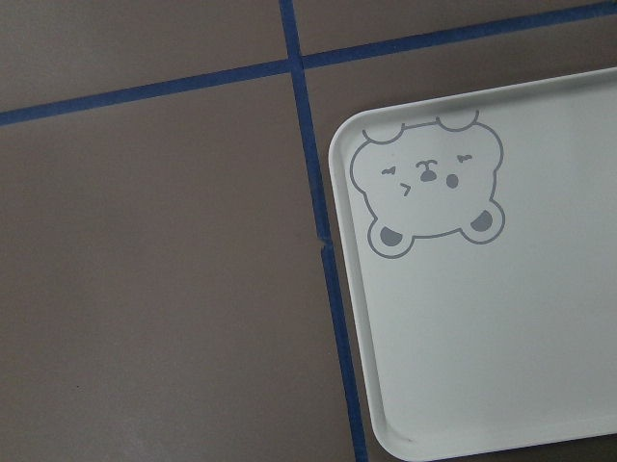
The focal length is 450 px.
The spot at (x=558, y=140) and the spot at (x=389, y=297): distance in centimeters? Tell me briefly.
Answer:
Around 17.0 centimeters.
How far away does the spot at (x=437, y=25) sit from the point where this was shot in centimeters? Tell me briefly.
Answer:
Around 32.8 centimeters.
Estimate how far from the lens the spot at (x=558, y=140) is. I need it in centimeters. Answer in a sentence.
Answer:
It's roughly 33.0 centimeters from the lens.
how about the spot at (x=389, y=297), is it farther than 15 centimeters from the camera
Answer:
Yes.
how far is the spot at (x=528, y=148) from the spot at (x=437, y=25) in real life
I need it in centimeters. Answer in a sentence.
Answer:
It comes to 11.3 centimeters.
